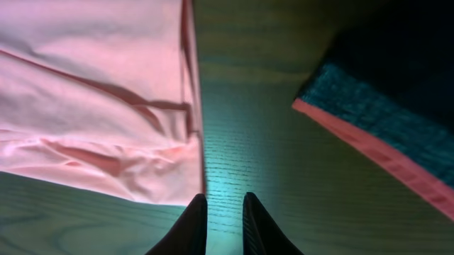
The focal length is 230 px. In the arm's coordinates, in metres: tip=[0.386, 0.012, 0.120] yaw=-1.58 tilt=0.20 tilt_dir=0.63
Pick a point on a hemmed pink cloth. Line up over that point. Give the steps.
Hemmed pink cloth: at (406, 170)
Going straight down, the gripper lands at: (242, 126)
Gap right in the image ≈ 0.148 m
Gap up in the image ≈ -0.032 m
Image right, in the arm's axes = (cos(yaw), sin(yaw)) = (cos(-1.58), sin(-1.58)) = (-0.009, -1.000)
Image up, in the arm's axes = (-sin(yaw), cos(yaw)) = (1.000, -0.009)
Move = gap right × image right + gap up × image up = 0.148 × (-0.009, -1.000) + (-0.032) × (1.000, -0.009) = (-0.033, -0.148) m
Goal = tip + move = (0.386, 0.012) + (-0.033, -0.148) = (0.353, -0.136) m
Distance to move = √((-0.033)² + (-0.148)²) = 0.152 m
Lined up already (within 0.02 m)? 0.152 ≥ 0.02, so no
